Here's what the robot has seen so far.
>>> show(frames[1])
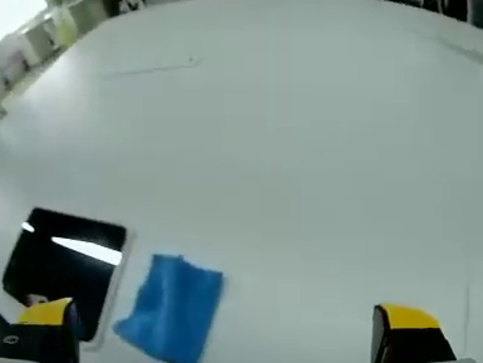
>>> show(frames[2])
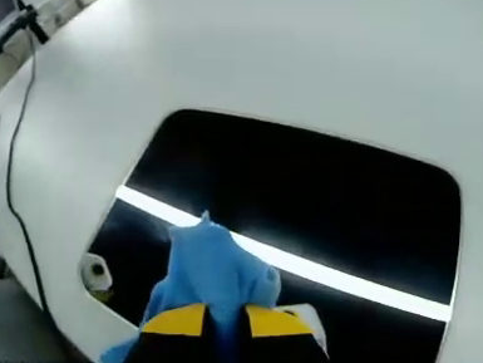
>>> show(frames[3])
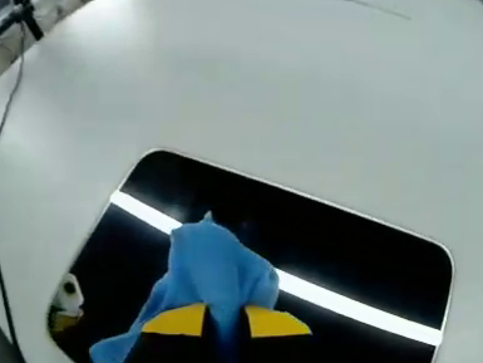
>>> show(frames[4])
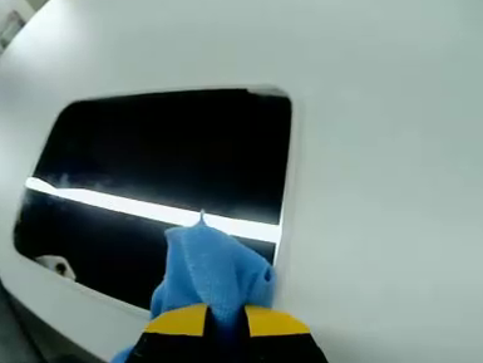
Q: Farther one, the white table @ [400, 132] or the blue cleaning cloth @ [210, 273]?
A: The white table.
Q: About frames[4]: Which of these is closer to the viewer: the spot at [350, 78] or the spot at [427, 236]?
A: The spot at [427, 236].
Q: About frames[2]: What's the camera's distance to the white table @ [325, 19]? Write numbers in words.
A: Two hundred fifty-eight millimetres.
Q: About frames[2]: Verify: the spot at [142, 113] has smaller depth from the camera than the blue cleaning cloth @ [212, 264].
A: No.
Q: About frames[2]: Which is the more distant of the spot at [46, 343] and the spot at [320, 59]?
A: The spot at [320, 59].
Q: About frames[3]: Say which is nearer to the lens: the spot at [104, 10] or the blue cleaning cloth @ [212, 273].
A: The blue cleaning cloth @ [212, 273].
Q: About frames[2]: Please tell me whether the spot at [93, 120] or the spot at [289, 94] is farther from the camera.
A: The spot at [93, 120].
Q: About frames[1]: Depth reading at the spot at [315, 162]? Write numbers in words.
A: Three hundred thirty-three millimetres.
